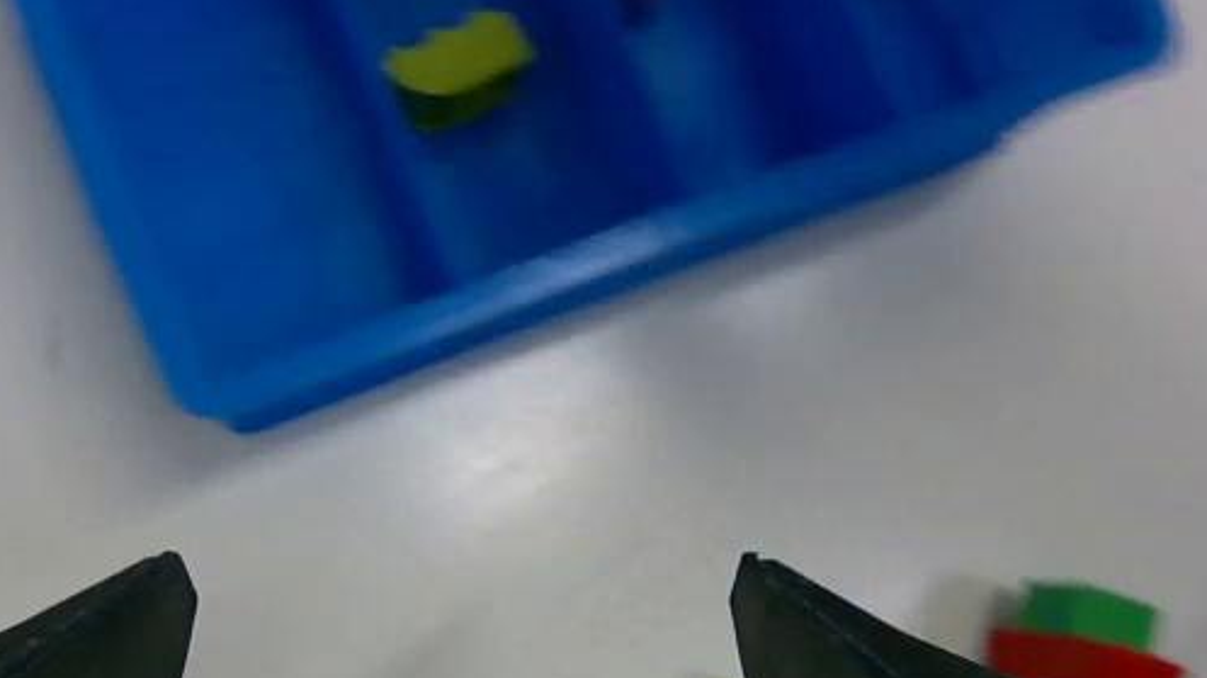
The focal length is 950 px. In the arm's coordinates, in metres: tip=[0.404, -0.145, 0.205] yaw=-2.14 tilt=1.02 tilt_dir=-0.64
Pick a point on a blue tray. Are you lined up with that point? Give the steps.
Blue tray: pixel (312, 251)
Where the gripper would land if lowered vertically: (415, 591)
Gap right in the image ≈ -0.039 m
Gap up in the image ≈ 0.122 m
Image right, in the arm's axes = (cos(yaw), sin(yaw)) = (cos(-2.14), sin(-2.14)) = (-0.539, -0.842)
Image up, in the arm's axes = (-sin(yaw), cos(yaw)) = (0.842, -0.539)
Move = gap right · image right + gap up · image up = -0.039 · (-0.539, -0.842) + 0.122 · (0.842, -0.539) = (0.124, -0.033) m
Goal = tip + move = (0.404, -0.145) + (0.124, -0.033) = (0.528, -0.178) m
Distance to move = √(0.124² + (-0.033)²) = 0.128 m
Lined up (within 0.02 m)? 0.128 ≥ 0.02, so no
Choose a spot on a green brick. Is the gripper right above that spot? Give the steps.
Green brick: pixel (1057, 606)
Where the gripper would land if lowered vertically: (415, 591)
Gap right in the image ≈ 0.231 m
Gap up in the image ≈ -0.007 m
Image right, in the arm's axes = (cos(yaw), sin(yaw)) = (cos(-2.14), sin(-2.14)) = (-0.539, -0.842)
Image up, in the arm's axes = (-sin(yaw), cos(yaw)) = (0.842, -0.539)
Move = gap right · image right + gap up · image up = 0.231 · (-0.539, -0.842) + (-0.007) · (0.842, -0.539) = (-0.130, -0.191) m
Goal = tip + move = (0.404, -0.145) + (-0.130, -0.191) = (0.274, -0.336) m
Distance to move = √((-0.130)² + (-0.191)²) = 0.231 m
Lined up (within 0.02 m)? 0.231 ≥ 0.02, so no
